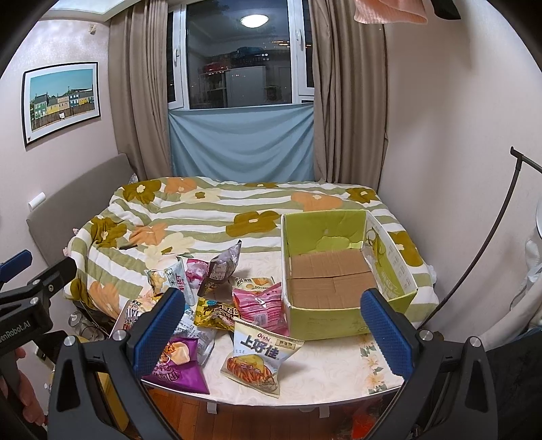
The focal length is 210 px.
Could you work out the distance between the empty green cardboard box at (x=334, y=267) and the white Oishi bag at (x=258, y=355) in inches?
13.3 inches
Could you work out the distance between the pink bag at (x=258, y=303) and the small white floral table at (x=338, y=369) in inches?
8.1 inches
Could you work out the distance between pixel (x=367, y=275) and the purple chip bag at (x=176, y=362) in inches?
19.2 inches
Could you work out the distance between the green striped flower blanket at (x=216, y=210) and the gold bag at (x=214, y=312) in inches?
34.2 inches
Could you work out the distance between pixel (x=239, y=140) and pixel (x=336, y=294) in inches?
59.1 inches
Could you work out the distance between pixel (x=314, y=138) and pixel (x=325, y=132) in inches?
3.8 inches
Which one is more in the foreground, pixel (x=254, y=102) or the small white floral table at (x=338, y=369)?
the small white floral table at (x=338, y=369)
